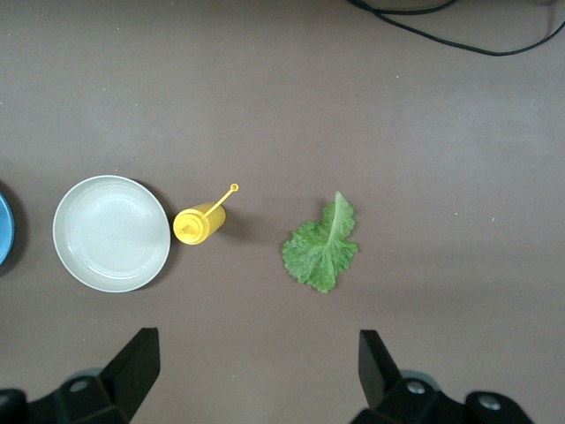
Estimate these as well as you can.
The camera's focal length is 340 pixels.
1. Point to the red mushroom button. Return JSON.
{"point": null}
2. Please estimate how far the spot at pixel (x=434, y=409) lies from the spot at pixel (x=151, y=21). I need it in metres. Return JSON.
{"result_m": 0.64}
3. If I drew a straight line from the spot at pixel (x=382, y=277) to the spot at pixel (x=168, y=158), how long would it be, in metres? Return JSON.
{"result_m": 0.42}
